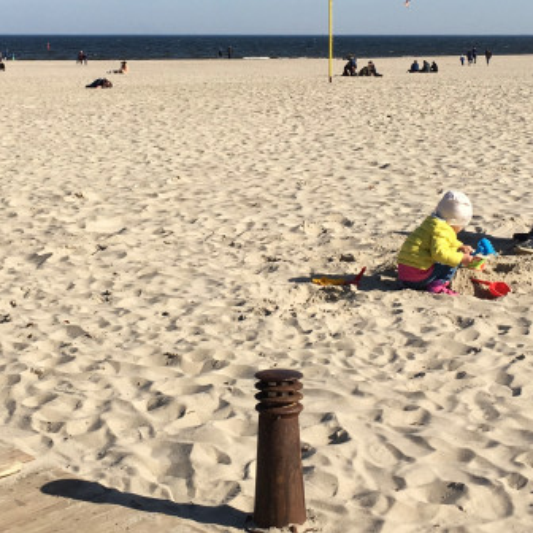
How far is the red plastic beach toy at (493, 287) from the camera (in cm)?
622.7
